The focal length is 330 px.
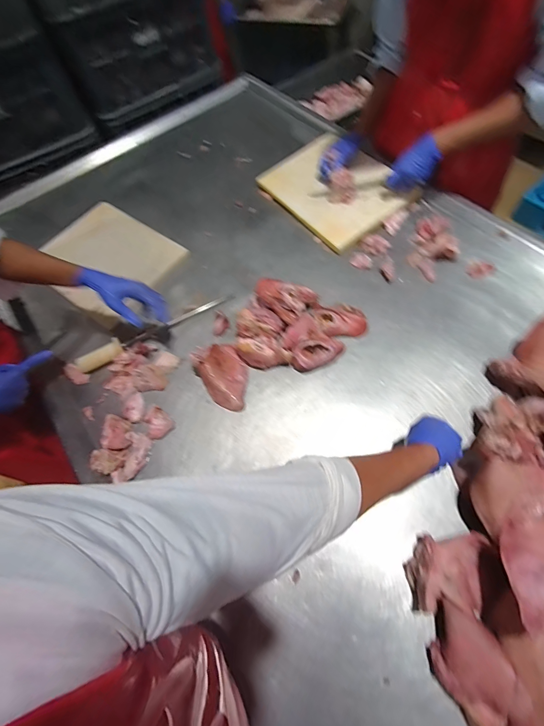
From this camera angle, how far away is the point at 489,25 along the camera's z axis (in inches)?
24.48

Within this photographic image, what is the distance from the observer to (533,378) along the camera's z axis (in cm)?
61.4

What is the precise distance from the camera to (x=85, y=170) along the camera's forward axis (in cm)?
110.3

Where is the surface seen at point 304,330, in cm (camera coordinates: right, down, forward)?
(7.3, -7.4, 74.3)

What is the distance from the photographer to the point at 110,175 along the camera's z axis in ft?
3.447

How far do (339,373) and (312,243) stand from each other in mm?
378

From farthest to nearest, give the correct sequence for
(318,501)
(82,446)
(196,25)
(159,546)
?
(196,25) > (82,446) > (318,501) > (159,546)

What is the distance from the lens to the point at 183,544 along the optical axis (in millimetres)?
224

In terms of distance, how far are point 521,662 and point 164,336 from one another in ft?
2.842

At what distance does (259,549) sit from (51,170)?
1367 millimetres

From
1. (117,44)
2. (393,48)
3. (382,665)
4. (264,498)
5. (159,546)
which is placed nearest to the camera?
(159,546)

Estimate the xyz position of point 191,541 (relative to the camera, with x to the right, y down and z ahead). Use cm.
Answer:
(-5.6, 12.4, 22.9)

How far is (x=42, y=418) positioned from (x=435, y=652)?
36.50 inches

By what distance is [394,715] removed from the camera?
0.488 m

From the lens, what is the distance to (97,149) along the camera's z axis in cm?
112.0

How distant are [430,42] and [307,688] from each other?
4.042 ft

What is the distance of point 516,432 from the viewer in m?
0.529

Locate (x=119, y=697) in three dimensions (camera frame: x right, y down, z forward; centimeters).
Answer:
(-7.3, 16.0, 15.8)

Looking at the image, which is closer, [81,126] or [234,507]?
[234,507]

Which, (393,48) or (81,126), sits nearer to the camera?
(393,48)

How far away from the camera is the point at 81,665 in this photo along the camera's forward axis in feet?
0.491

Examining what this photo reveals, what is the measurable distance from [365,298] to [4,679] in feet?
2.663

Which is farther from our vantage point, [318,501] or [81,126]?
[81,126]
